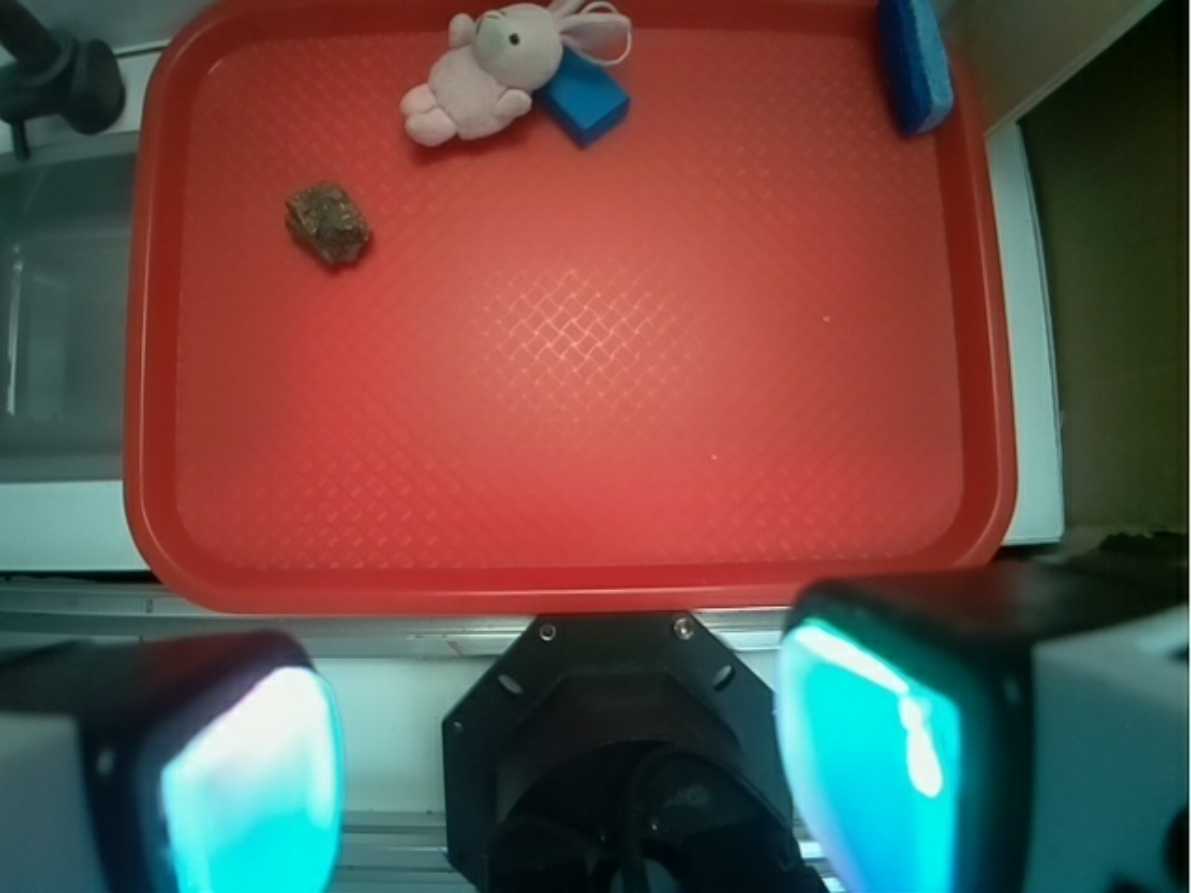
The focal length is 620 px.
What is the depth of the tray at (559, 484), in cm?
29.5
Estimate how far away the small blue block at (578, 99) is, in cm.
29.7
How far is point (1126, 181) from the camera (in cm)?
26.6
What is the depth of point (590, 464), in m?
0.285
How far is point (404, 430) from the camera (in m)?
0.282
